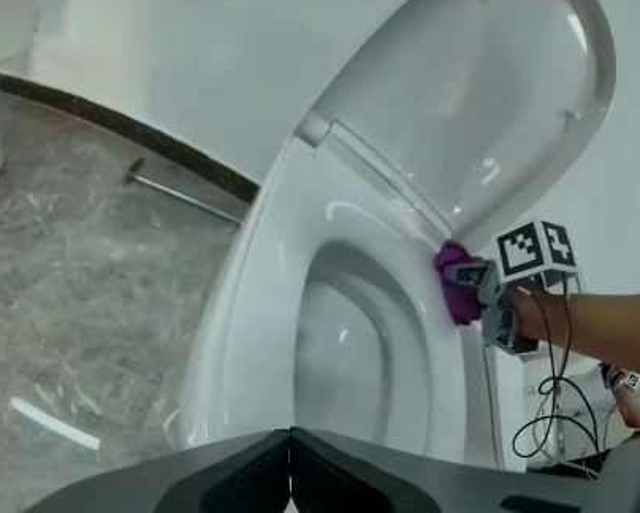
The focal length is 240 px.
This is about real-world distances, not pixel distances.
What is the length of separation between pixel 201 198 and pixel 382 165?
645mm

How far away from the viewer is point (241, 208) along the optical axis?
88.1cm

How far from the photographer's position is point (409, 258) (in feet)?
1.286

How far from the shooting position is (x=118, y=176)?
633mm

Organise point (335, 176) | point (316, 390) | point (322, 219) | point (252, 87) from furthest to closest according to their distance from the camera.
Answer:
point (252, 87) → point (316, 390) → point (335, 176) → point (322, 219)

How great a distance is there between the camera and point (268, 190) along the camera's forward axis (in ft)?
0.841

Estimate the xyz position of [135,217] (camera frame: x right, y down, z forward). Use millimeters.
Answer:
(-536, -140, 600)

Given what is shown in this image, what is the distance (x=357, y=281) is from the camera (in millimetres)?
431

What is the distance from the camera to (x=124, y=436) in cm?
30.5

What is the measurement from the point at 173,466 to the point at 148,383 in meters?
0.524

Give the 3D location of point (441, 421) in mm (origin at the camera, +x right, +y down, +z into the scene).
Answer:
(169, 209, 258)

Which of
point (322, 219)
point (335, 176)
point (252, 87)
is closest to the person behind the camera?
point (322, 219)

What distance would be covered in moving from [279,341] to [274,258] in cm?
7.2

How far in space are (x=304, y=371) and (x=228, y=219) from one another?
591 mm

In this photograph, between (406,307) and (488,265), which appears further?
(406,307)

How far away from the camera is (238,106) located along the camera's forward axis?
0.685 metres

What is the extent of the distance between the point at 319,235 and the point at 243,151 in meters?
0.663

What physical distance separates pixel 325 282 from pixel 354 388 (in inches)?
8.39

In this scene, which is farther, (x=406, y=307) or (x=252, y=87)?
(x=252, y=87)

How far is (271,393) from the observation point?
14.2 centimetres

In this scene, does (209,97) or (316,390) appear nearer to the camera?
(316,390)

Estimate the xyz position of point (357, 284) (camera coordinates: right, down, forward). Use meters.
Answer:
(0.068, 0.049, 0.437)

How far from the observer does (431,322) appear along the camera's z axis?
0.351m
